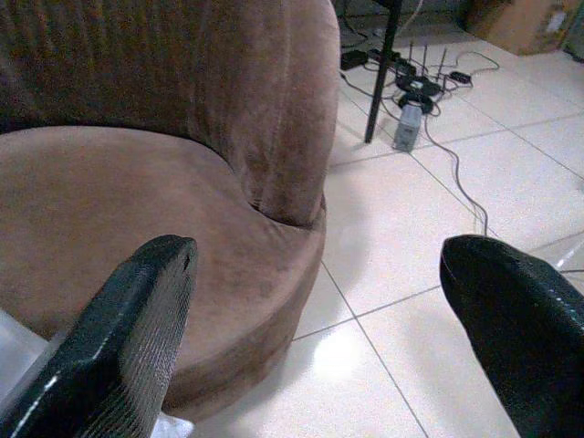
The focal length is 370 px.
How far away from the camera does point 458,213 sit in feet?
4.03

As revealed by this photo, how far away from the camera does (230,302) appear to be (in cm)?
50.4

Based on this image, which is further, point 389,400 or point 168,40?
point 389,400

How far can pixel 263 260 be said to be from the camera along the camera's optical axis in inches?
21.93

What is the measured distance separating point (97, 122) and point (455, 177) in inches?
45.94

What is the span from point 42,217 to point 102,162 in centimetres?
15.1

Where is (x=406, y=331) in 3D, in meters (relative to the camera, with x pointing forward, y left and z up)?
(0.919, -0.284, -0.284)

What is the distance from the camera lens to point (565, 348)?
6.2 cm

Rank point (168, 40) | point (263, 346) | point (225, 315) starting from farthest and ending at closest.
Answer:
1. point (168, 40)
2. point (263, 346)
3. point (225, 315)

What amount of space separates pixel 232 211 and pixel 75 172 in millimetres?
268

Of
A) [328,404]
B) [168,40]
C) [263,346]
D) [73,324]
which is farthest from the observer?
[328,404]

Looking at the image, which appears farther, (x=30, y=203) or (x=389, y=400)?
(x=389, y=400)

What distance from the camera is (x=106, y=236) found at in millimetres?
524

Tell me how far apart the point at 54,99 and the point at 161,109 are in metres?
0.21

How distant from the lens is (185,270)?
96mm

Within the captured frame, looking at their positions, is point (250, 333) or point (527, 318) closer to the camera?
point (527, 318)

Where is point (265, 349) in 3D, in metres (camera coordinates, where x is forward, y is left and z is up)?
(0.601, 0.040, -0.215)

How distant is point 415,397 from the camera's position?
2.655 feet

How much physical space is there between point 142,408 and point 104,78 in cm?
77.8

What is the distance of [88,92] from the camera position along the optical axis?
0.73 metres

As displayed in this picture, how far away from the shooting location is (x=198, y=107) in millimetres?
703

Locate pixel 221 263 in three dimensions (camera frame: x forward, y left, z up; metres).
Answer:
(0.532, 0.099, -0.067)

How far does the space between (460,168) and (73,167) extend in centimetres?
127.5
